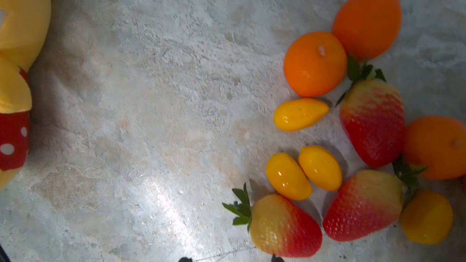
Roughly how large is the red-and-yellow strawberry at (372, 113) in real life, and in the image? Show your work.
Real span ~ 6.7 cm
Edges: (372, 66), (372, 166)
Apparent span = 166 - 66 = 100 px
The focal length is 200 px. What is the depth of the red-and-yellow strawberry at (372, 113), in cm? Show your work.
Distance = focal length * real span / apparent span = 200 * 6.7 / 100 = 13.4 cm
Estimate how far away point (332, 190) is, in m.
0.153
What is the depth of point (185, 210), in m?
0.173
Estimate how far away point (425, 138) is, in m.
0.138
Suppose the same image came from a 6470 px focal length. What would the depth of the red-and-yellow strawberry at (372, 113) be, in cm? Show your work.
Distance = focal length * real span / apparent span = 6470 * 6.7 / 100 = 433.5 cm
